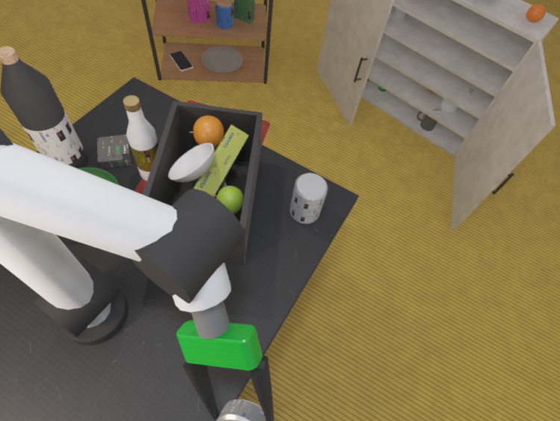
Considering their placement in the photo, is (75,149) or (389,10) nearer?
(75,149)

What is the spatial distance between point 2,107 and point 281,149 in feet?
4.396

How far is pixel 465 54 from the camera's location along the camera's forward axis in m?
1.778

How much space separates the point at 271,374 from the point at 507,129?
1.259 meters

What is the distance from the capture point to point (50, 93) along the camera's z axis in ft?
2.581

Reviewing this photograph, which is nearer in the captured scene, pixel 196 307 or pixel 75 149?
pixel 196 307

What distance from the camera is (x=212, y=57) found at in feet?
7.237

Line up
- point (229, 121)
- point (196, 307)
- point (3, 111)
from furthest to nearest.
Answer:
point (3, 111) → point (229, 121) → point (196, 307)

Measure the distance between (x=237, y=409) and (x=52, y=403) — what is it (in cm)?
37.3

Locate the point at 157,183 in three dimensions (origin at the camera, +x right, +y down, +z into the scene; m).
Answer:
(-0.246, -0.054, 0.793)

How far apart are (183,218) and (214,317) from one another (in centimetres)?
13.6

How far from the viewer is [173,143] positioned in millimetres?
877

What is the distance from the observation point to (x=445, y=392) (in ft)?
4.549

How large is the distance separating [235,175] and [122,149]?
0.283 metres

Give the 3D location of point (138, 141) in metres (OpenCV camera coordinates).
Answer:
(-0.302, -0.147, 0.843)

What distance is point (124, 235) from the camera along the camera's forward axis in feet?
1.343

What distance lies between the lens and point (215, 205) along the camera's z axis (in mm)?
449

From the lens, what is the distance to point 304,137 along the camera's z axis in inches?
77.42

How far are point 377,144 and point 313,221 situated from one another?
1190 mm

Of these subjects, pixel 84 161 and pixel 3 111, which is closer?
pixel 84 161

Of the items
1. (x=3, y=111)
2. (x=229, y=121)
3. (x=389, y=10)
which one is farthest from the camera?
(x=3, y=111)

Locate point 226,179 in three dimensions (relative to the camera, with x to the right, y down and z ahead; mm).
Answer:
(-133, -77, 983)

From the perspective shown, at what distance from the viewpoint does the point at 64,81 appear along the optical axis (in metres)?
2.020
